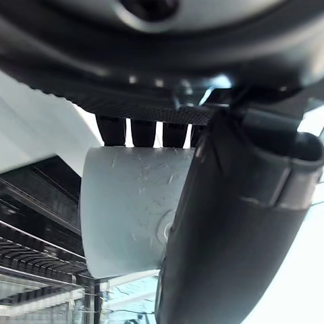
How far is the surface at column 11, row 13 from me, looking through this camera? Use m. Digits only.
0.043

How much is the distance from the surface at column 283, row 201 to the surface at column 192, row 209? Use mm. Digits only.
25

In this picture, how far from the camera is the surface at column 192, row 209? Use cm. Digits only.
6.1

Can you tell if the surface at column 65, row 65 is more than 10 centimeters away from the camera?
No.

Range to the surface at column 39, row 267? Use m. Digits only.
0.452

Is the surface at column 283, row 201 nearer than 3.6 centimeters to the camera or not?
No.

